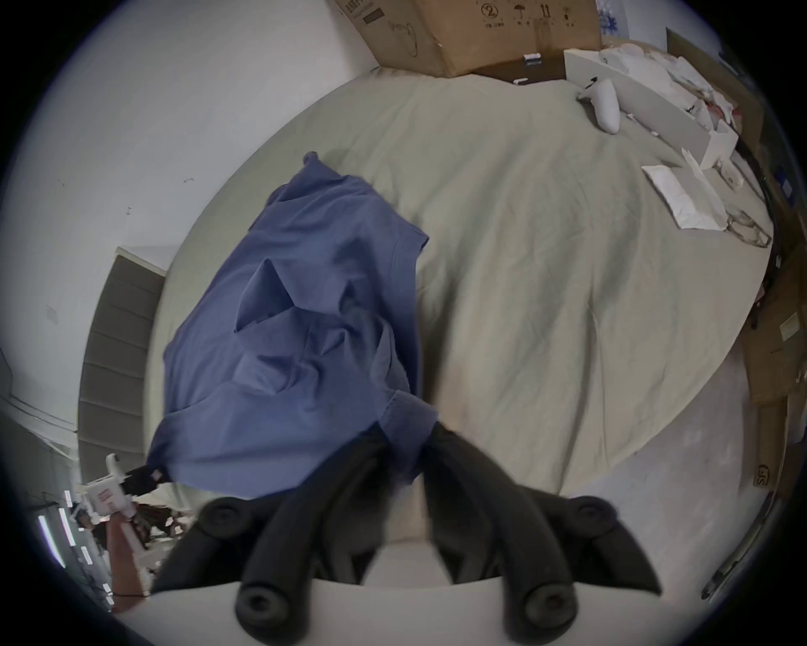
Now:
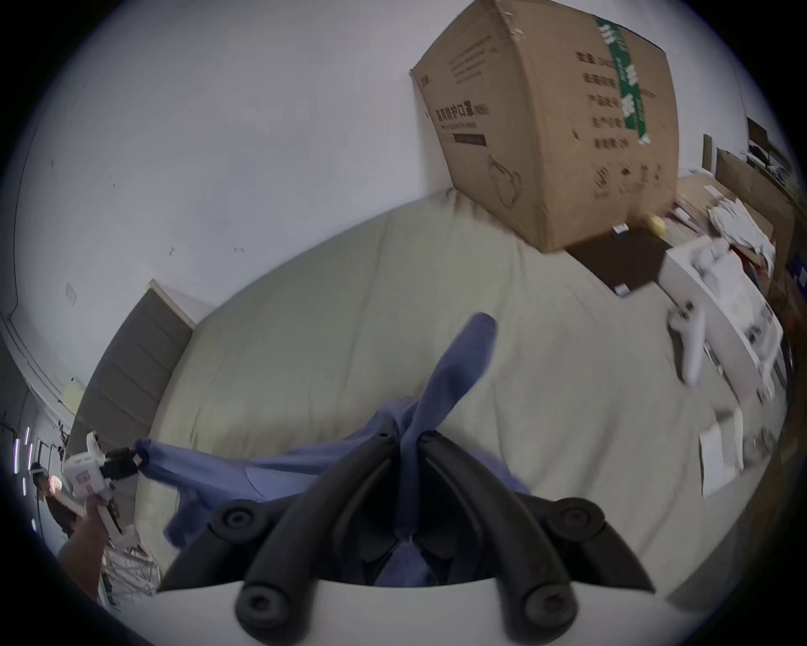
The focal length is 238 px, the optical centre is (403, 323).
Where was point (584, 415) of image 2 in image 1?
[476, 145]
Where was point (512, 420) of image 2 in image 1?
[401, 164]
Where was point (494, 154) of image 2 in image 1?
[391, 18]
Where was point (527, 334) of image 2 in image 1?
[419, 117]
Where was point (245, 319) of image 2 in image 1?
[202, 229]
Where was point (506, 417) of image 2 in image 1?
[396, 164]
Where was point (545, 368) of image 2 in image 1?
[434, 128]
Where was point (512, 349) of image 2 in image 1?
[404, 128]
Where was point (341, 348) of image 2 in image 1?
[270, 190]
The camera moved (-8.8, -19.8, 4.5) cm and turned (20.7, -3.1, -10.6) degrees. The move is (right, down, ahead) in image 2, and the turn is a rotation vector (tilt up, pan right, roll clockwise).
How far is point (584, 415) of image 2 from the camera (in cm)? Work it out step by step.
Same point in image 1: (476, 145)
Lens distortion: too large to triangulate
Depth by eye ~ 20.9 cm
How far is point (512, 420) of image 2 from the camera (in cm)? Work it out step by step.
Same point in image 1: (401, 164)
Lens distortion: too large to triangulate
Depth by eye ~ 24.3 cm
